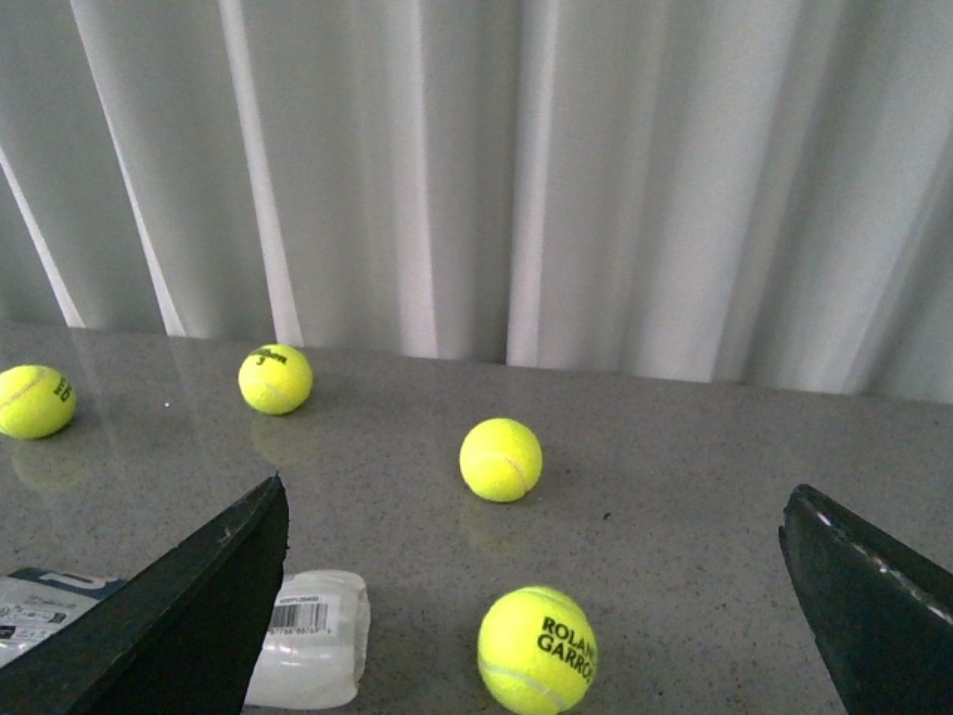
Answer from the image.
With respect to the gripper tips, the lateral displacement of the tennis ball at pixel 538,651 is 0.023 metres right.
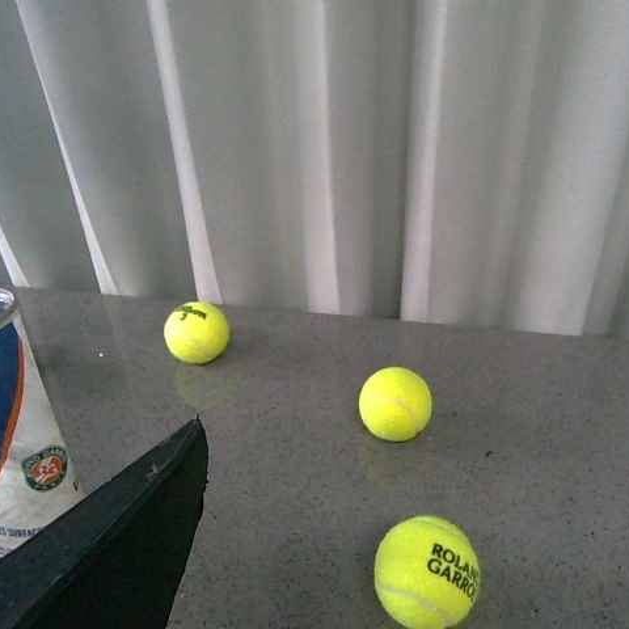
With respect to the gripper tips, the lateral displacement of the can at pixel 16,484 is 0.192 metres left.
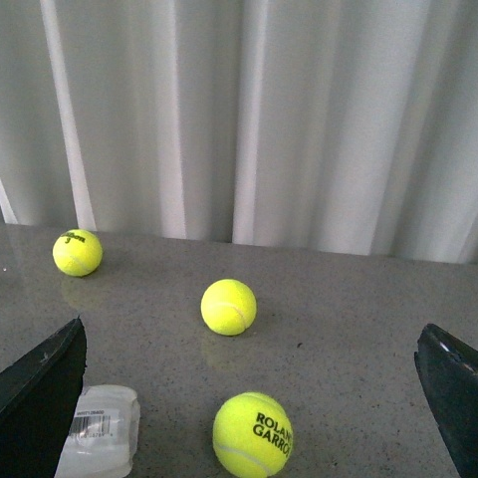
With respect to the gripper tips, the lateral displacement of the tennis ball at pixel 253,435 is 0.023 metres right.
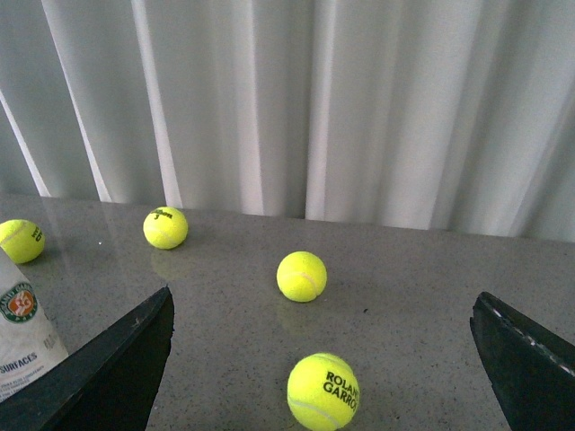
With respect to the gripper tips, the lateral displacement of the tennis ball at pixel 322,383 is 0.021 metres right.
